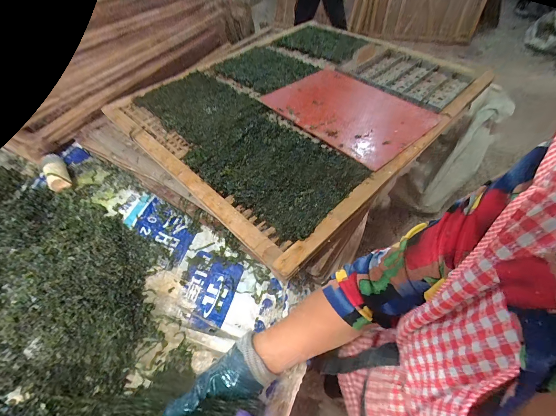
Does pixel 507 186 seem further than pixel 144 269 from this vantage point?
No

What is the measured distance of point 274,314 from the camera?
54.4 cm

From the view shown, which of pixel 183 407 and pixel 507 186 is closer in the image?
pixel 507 186

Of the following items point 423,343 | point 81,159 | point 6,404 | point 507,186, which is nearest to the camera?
point 507,186

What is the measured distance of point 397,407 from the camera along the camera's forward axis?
1.059 ft

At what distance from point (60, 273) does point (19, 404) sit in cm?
25.3

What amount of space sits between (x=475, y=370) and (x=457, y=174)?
59.96 inches

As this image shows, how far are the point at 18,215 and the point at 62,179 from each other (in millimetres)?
130

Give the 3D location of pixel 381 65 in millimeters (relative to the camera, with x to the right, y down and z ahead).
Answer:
(408, -563, 1026)

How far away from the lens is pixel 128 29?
945mm

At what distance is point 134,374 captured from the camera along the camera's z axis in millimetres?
524

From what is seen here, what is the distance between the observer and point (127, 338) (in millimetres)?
533

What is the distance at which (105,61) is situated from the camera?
3.113 ft

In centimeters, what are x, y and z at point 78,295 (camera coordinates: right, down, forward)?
(-41.7, 18.3, 54.3)

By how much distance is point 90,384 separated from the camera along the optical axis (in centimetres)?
51.1

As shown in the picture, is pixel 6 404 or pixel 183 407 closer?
pixel 183 407

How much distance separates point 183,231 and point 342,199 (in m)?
0.400

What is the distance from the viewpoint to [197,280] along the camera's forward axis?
1.952 feet

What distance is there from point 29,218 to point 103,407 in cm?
50.4

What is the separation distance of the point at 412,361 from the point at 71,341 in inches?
24.92

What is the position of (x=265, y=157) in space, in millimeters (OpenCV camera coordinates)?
(-29, -117, 600)

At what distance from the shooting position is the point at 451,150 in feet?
4.416

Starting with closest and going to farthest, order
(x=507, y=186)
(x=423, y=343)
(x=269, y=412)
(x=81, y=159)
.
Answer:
(x=507, y=186) → (x=423, y=343) → (x=269, y=412) → (x=81, y=159)
